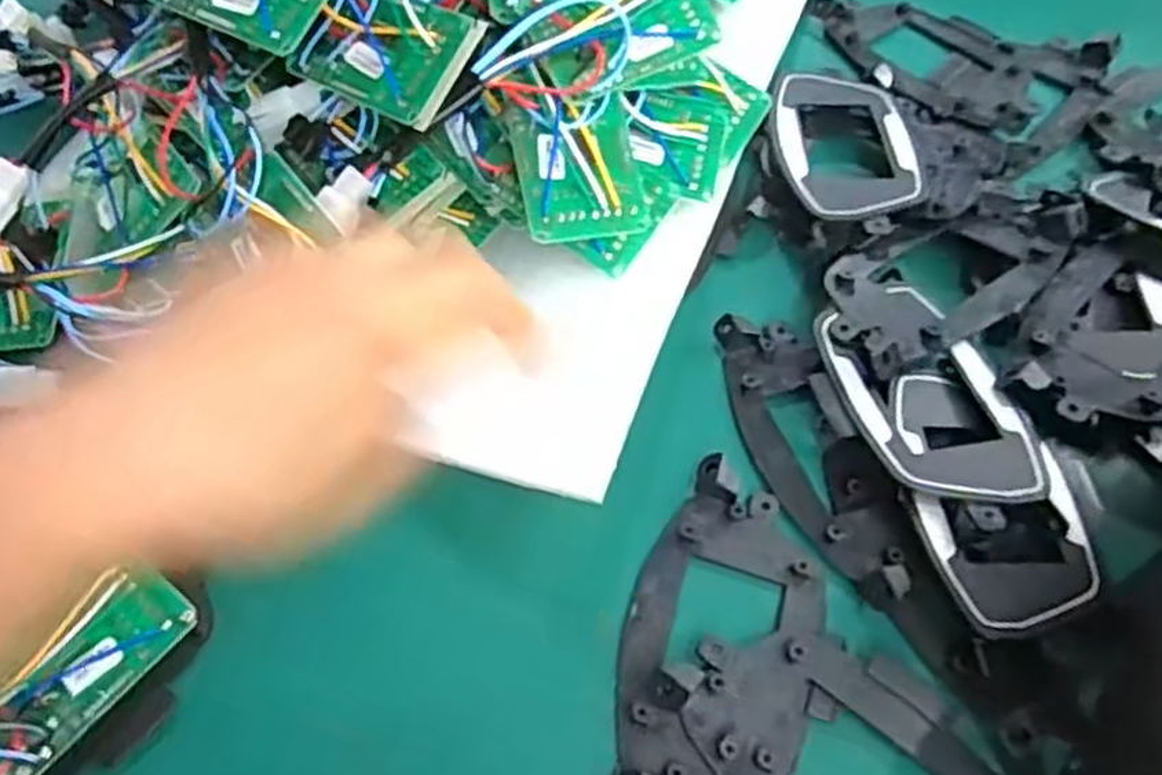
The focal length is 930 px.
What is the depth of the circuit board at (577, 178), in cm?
37.8
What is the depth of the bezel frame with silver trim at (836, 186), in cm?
43.0
